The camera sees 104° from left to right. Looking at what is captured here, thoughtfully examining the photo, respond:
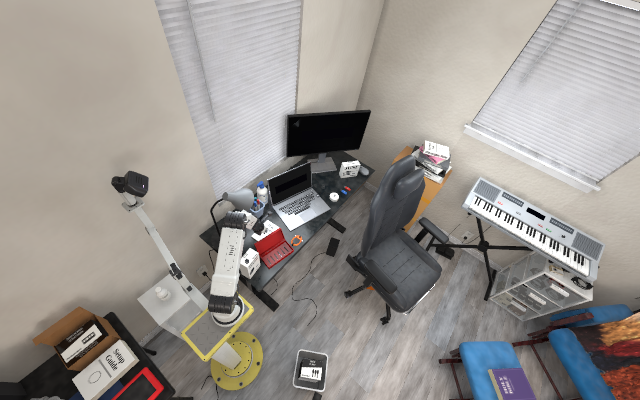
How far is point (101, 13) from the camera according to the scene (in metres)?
0.714

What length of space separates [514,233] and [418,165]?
0.846 metres

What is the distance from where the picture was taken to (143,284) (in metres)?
1.487

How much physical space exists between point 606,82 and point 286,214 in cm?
202.3

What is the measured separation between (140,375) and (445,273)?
2464 millimetres

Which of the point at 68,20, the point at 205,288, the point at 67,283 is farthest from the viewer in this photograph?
the point at 205,288

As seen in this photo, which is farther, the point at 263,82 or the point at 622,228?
the point at 622,228

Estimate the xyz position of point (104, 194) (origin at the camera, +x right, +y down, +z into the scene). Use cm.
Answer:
(-85.8, -2.2, 100.7)

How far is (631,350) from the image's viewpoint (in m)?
1.744

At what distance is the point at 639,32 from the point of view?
1259 millimetres

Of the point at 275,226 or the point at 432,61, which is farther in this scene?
the point at 432,61

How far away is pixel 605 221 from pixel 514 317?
42.99 inches

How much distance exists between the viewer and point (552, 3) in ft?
4.488

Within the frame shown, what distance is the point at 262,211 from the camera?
5.617ft

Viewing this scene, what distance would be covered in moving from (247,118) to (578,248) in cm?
242.3

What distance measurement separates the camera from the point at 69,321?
1.085m

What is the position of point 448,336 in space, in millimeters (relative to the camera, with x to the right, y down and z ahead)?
(1089, 1156, 2144)

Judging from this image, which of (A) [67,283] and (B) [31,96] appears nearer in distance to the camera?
(B) [31,96]

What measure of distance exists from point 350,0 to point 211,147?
122.4 cm

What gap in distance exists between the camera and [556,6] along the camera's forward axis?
54.13 inches

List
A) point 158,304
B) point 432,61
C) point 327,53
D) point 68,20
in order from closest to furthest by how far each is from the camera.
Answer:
point 68,20 → point 158,304 → point 327,53 → point 432,61

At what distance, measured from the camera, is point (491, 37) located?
5.246ft

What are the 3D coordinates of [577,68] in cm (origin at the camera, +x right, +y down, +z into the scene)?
(148.3, -75.7, 145.7)
